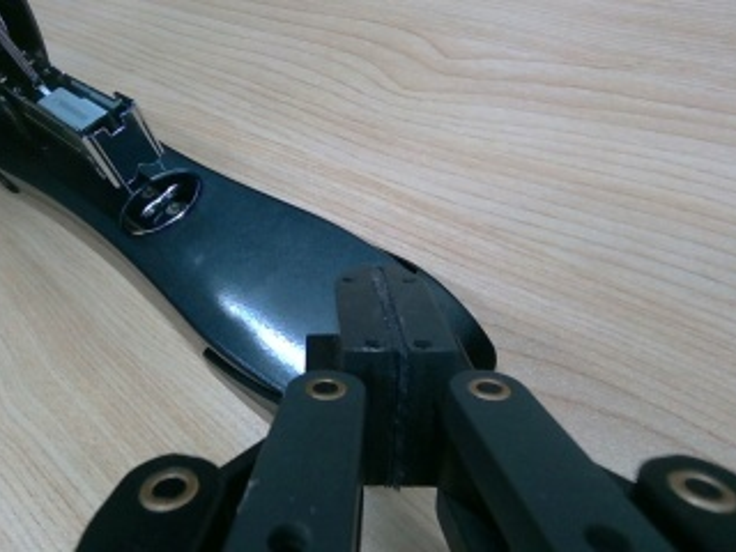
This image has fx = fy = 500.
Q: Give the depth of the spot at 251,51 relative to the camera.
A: 23.3 cm
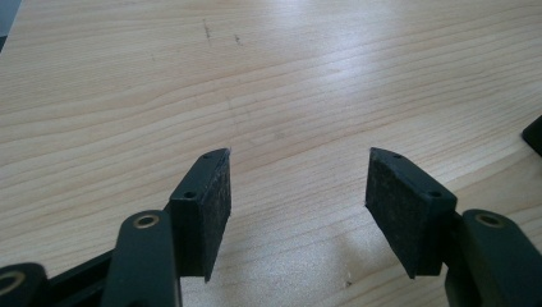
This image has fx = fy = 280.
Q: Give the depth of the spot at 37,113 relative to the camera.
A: 17.1 cm
